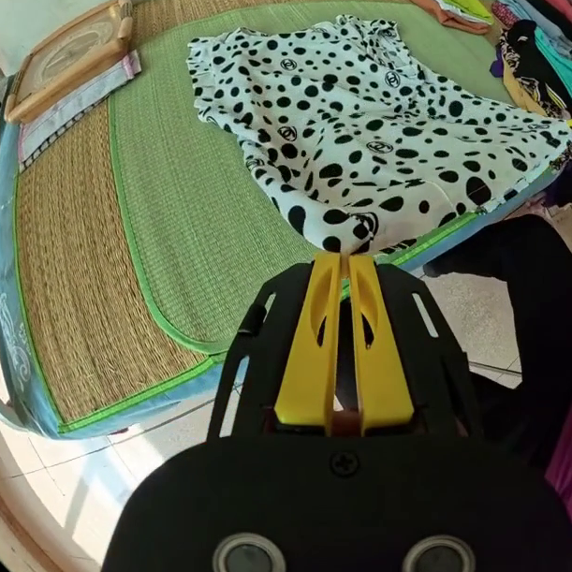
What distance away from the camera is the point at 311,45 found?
1.211 ft

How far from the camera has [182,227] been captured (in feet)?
1.10

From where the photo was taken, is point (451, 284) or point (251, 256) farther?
point (451, 284)

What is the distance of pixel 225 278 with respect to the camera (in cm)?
32.5

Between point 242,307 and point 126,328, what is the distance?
16.3 centimetres

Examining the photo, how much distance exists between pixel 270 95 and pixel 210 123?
105 mm

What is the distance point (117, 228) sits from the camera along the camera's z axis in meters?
0.34

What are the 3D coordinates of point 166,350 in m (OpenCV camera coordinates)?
(-0.153, 0.081, 0.316)

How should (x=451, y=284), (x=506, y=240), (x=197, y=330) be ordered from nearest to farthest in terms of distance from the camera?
1. (x=197, y=330)
2. (x=506, y=240)
3. (x=451, y=284)

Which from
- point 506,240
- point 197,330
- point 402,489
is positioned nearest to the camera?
point 402,489

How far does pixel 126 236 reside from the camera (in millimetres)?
334

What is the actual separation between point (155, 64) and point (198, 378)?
0.55 metres

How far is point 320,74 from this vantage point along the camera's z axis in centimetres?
36.9

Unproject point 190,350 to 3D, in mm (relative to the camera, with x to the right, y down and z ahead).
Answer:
(-119, 78, 314)

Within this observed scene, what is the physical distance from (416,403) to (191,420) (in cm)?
86.0

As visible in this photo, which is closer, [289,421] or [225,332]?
[289,421]

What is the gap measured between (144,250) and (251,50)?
391 mm

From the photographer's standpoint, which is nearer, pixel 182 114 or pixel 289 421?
pixel 289 421

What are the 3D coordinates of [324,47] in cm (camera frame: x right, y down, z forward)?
(4.6, -44.9, 36.8)

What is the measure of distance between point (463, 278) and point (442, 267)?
0.23m

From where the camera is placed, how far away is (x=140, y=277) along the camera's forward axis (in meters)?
0.33

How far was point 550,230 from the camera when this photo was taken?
31.8 centimetres

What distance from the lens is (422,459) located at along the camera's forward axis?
0.148 feet
